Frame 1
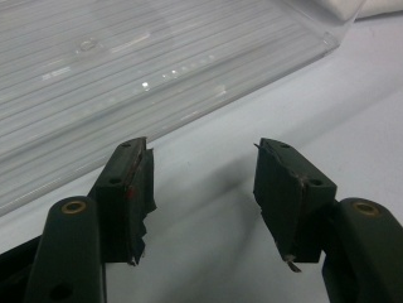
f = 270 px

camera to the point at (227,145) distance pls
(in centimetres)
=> 12.8
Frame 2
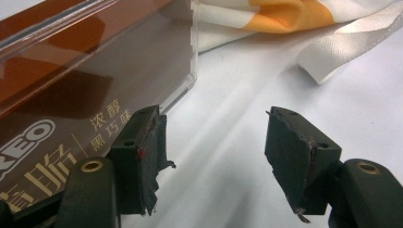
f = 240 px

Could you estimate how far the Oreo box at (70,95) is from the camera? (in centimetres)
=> 8.2
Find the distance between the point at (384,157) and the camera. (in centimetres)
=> 13.3
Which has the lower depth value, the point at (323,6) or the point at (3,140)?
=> point at (3,140)
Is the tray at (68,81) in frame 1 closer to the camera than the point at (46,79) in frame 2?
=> No.
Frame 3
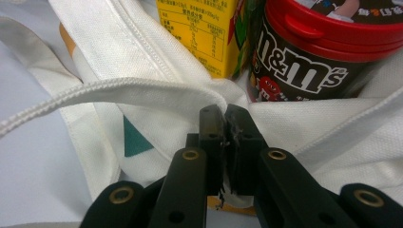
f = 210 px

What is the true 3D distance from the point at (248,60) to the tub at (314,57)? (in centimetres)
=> 6.0
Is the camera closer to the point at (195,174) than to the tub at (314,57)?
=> Yes.
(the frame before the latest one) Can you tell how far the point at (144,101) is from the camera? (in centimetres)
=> 12.2
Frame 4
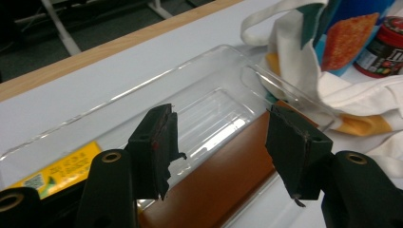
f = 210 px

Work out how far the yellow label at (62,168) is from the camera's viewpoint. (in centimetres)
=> 12.2
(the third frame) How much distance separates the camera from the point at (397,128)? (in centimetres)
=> 7.8
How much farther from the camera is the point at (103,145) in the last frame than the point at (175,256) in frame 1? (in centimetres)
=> 16.2
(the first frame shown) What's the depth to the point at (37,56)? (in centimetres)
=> 15.3
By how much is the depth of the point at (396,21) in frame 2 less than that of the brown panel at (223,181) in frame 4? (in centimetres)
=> 6.1
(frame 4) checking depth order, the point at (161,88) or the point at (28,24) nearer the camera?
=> point at (161,88)
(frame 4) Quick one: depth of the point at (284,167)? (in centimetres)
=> 8.3
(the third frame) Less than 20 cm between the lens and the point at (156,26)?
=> Yes.
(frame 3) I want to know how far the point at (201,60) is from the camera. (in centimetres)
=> 12.3
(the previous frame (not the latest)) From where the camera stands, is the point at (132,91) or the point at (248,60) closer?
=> point at (132,91)
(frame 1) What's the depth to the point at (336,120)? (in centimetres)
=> 14.0
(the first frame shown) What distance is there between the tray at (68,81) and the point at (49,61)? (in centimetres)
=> 2.2
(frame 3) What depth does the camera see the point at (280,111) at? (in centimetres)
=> 10.0
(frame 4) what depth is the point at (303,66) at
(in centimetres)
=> 23.7
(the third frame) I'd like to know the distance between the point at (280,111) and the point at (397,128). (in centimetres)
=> 4.3
